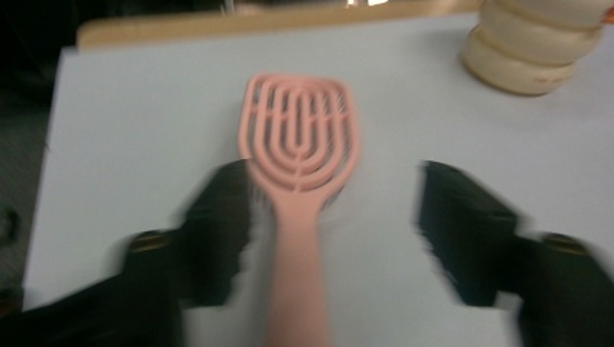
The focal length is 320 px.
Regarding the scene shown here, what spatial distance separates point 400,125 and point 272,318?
0.187m

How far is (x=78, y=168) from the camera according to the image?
20.5 centimetres

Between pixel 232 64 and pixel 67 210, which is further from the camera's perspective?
pixel 232 64

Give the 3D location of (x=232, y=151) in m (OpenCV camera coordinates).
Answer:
(-0.053, -0.016, 0.225)

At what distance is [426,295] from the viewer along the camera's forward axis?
0.168 metres

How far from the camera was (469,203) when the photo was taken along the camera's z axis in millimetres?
73

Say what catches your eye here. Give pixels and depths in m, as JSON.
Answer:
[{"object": "brush handle", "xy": [297, 275], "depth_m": 0.143}]

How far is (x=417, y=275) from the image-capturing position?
0.175 m

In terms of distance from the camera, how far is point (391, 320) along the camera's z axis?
0.521ft

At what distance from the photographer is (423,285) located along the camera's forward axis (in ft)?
0.563

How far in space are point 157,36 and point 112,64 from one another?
0.303 feet

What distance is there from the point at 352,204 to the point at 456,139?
0.114m

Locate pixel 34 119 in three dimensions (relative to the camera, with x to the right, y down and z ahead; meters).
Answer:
(-0.961, -0.192, 1.097)

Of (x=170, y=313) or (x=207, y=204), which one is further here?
(x=207, y=204)

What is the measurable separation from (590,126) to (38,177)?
1.265 meters

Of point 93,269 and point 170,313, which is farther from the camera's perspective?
point 93,269

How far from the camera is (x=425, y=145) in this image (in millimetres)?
244

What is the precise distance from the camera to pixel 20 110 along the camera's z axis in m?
1.085
